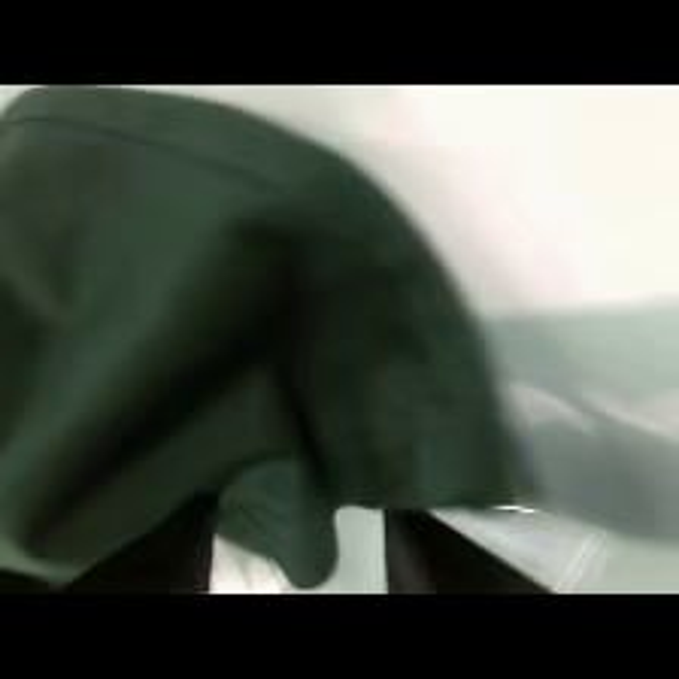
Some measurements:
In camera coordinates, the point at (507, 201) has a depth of 0.121 m.
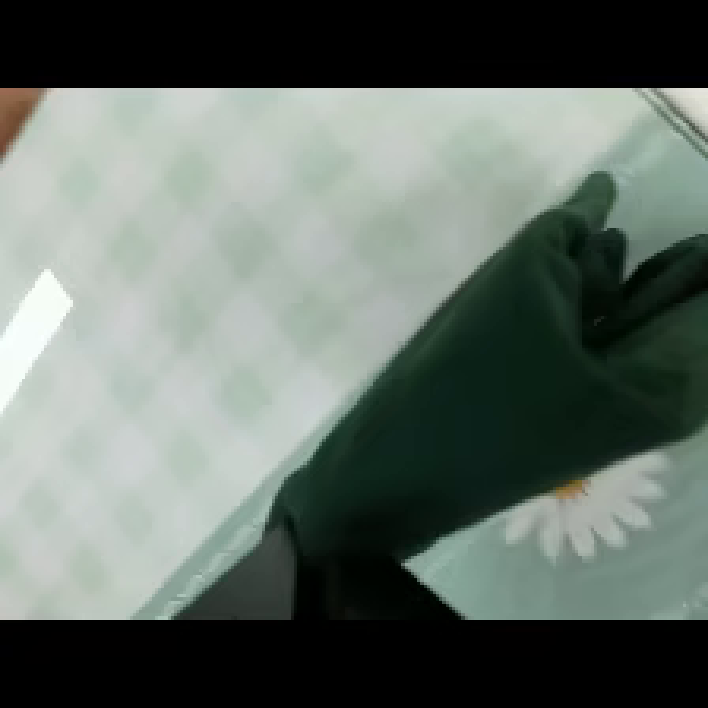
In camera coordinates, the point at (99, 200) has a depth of 0.620 m.
